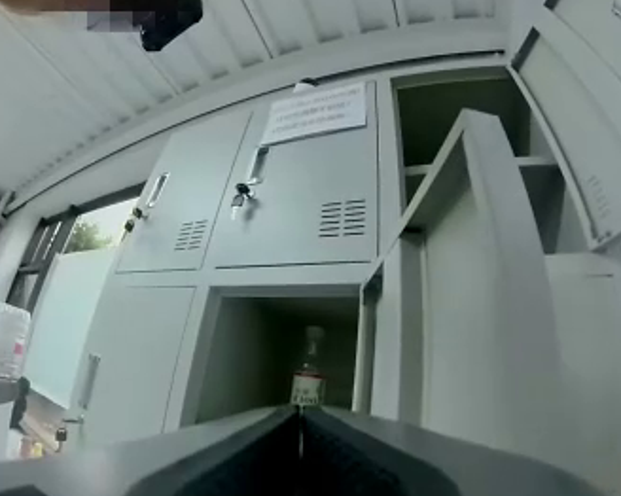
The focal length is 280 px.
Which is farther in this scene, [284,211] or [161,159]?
[161,159]

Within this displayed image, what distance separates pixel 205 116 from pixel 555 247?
6.236 feet

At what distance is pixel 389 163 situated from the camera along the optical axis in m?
0.431

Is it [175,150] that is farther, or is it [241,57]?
[241,57]

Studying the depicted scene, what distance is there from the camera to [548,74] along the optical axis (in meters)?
0.363

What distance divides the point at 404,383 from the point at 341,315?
0.366m

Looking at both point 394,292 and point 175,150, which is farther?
point 175,150

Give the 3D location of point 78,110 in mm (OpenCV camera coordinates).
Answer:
(-1892, -1145, 1838)

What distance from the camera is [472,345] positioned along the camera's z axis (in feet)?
0.391

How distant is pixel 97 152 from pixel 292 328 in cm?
245.5

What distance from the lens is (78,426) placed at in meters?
0.394

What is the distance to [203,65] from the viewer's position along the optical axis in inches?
61.79

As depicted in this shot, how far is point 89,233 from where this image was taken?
2.310 m

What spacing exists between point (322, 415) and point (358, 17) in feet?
5.857

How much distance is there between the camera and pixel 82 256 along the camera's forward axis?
212.1cm

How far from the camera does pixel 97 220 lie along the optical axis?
2.366 meters

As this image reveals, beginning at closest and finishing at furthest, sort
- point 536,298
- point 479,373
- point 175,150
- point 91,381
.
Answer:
1. point 536,298
2. point 479,373
3. point 91,381
4. point 175,150

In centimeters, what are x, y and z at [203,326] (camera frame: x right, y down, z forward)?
(-16.5, 12.1, 41.4)

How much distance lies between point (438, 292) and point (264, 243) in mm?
311

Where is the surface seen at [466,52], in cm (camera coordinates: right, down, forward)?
(78.4, -99.1, 118.5)

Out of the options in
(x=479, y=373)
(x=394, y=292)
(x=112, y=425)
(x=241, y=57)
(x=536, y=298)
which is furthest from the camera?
(x=241, y=57)

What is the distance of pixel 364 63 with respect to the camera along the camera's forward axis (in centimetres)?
133.1

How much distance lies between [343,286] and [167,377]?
0.984ft
